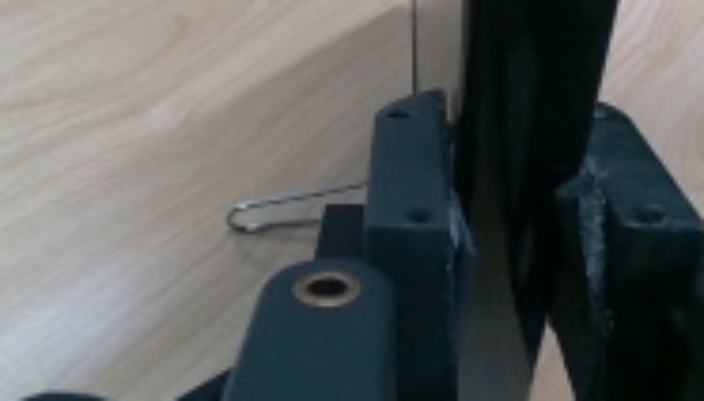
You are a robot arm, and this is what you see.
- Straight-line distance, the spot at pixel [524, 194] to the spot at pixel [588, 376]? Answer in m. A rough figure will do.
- Looks like 0.02 m.
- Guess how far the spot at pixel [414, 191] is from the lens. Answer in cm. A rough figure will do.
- 9 cm.
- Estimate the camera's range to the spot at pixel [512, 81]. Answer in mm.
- Roughly 77 mm.
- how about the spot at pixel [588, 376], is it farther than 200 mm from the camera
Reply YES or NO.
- NO
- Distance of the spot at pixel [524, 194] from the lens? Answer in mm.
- I'd say 84 mm.
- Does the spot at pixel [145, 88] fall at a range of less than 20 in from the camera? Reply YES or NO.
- YES
